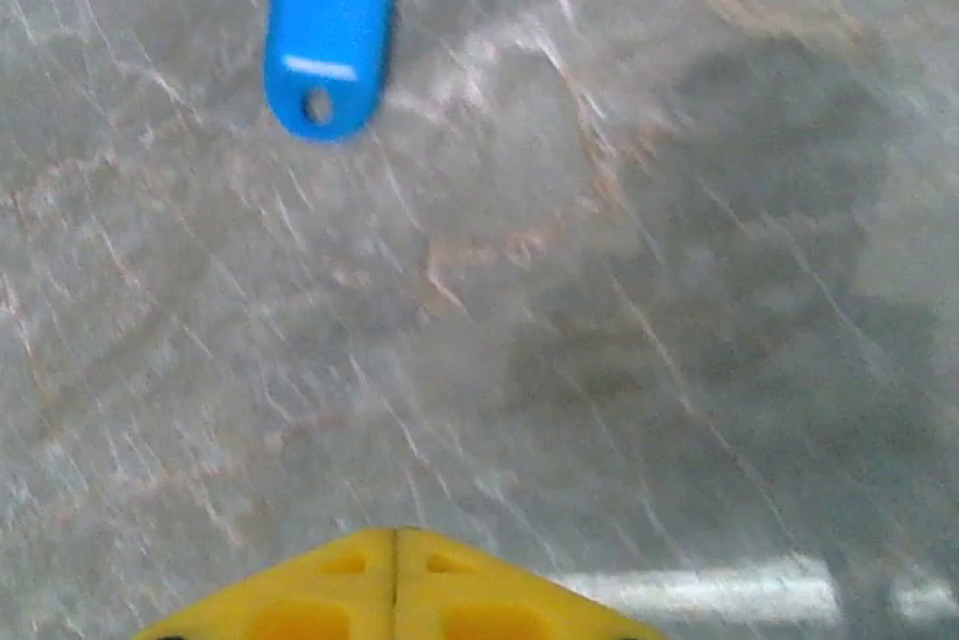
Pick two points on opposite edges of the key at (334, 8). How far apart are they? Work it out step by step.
True size ≈ 2.0 cm
Endpoints: (270, 1), (394, 15)
Size in the image = √((394 − 270)² + (15 − 1)²) = 125 px
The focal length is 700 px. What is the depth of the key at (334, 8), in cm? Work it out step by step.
Distance = focal length × true size ÷ size in the image = 700 × 2.0 ÷ 125 = 11.2 cm
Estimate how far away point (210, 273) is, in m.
0.133
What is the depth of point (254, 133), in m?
0.122
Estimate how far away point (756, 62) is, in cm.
8.7
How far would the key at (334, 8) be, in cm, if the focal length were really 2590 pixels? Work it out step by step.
Distance = focal length × true size ÷ size in the image = 2590 × 2.0 ÷ 125 = 41.4 cm
